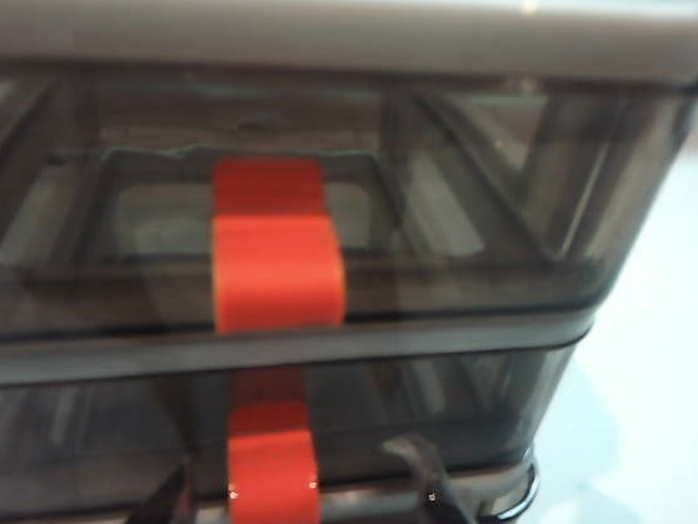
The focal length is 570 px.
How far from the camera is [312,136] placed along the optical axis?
0.250ft

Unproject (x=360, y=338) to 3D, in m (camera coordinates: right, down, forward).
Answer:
(0.002, 0.013, 0.097)

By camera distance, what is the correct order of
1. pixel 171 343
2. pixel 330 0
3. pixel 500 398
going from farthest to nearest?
1. pixel 500 398
2. pixel 171 343
3. pixel 330 0

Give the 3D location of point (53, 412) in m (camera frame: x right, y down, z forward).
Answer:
(-0.051, 0.026, 0.099)

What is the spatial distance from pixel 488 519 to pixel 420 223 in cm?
8.6

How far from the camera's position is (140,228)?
78 mm

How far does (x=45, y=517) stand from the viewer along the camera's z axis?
0.114 metres

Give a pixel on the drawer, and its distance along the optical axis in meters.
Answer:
[275, 465], 0.102 meters

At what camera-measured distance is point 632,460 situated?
0.676ft

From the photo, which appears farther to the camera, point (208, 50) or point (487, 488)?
point (487, 488)

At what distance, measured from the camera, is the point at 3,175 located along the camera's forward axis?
0.232ft

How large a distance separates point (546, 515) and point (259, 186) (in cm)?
16.3

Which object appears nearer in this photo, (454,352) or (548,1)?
(548,1)

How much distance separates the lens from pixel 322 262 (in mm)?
70

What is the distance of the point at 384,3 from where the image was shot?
68 mm

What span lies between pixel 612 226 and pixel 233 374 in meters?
0.069

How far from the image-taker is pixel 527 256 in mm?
96
